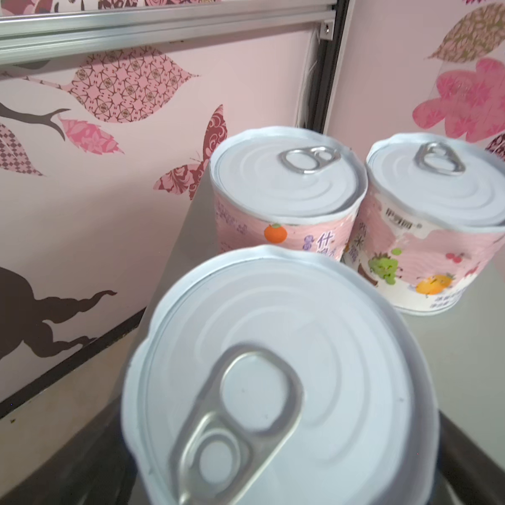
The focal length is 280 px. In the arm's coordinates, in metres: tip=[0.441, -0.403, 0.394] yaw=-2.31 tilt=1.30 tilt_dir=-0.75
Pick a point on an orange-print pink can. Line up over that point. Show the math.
Orange-print pink can: at (288, 183)
Where the gripper would land: (263, 403)
Gap right in the image ~ 0.010 m
Gap up in the image ~ 0.075 m
Image right, in the arm's axes = (cos(yaw), sin(yaw)) = (cos(-2.31), sin(-2.31)) = (-0.674, -0.739)
Image up, in the arm's axes = (-sin(yaw), cos(yaw)) = (0.739, -0.674)
Move = gap right * image right + gap up * image up = 0.010 * (-0.674, -0.739) + 0.075 * (0.739, -0.674) = (0.049, -0.058) m
Target = tip + move = (0.441, -0.403) + (0.049, -0.058) = (0.490, -0.461) m
Length of the move = sqrt(0.049**2 + (-0.058)**2) = 0.076 m
Lined up to begin with (within 0.02 m)? 0.076 >= 0.02, so no
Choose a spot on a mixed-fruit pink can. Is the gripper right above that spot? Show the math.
Mixed-fruit pink can: at (443, 197)
Where the gripper would land: (263, 403)
Gap right in the image ~ 0.081 m
Gap up in the image ~ 0.071 m
Image right, in the arm's axes = (cos(yaw), sin(yaw)) = (cos(-2.31), sin(-2.31)) = (-0.674, -0.739)
Image up, in the arm's axes = (-sin(yaw), cos(yaw)) = (0.739, -0.674)
Move = gap right * image right + gap up * image up = 0.081 * (-0.674, -0.739) + 0.071 * (0.739, -0.674) = (-0.002, -0.108) m
Target = tip + move = (0.441, -0.403) + (-0.002, -0.108) = (0.439, -0.511) m
Length of the move = sqrt((-0.002)**2 + (-0.108)**2) = 0.108 m
Lined up (within 0.02 m)? 0.108 >= 0.02, so no
